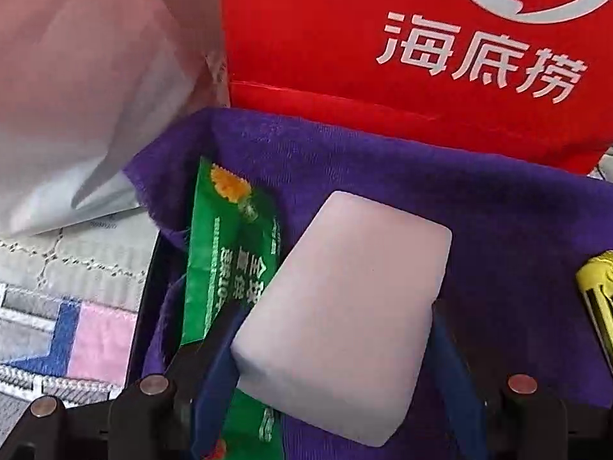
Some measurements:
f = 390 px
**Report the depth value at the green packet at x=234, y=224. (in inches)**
6.2

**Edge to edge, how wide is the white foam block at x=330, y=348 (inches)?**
1.9

